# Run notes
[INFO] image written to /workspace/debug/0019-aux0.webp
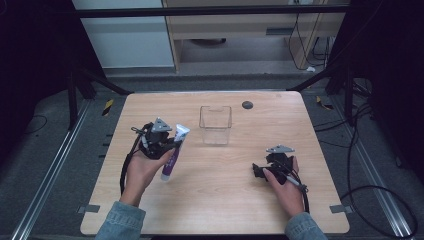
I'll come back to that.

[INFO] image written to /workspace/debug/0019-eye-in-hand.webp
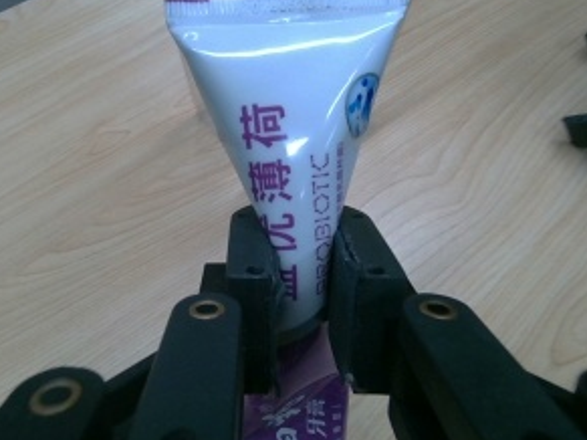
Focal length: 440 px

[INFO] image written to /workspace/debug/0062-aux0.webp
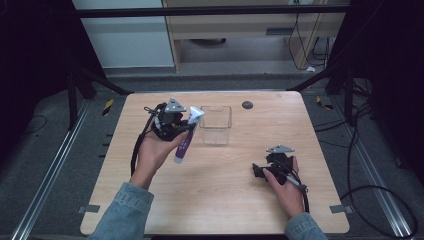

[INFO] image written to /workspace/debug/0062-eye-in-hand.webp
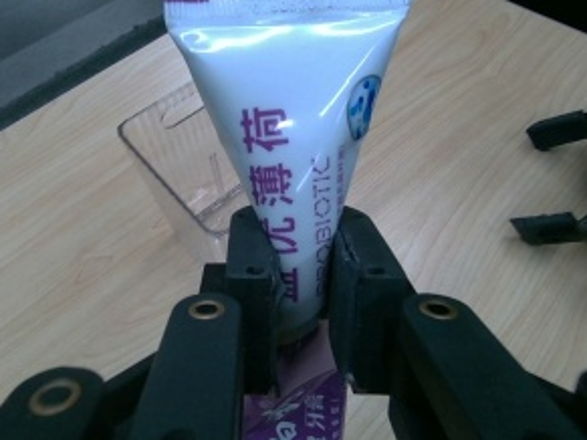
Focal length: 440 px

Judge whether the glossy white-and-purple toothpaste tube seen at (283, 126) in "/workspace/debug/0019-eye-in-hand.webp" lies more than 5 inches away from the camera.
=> No.
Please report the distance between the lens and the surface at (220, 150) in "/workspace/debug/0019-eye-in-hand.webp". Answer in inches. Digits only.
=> 11.7
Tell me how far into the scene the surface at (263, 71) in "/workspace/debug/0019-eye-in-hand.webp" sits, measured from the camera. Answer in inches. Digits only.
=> 2.9
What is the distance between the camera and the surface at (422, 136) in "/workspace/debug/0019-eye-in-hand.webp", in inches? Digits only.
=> 12.3
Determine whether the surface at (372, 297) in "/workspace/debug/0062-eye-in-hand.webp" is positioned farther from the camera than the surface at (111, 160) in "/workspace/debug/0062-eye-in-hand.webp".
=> No.
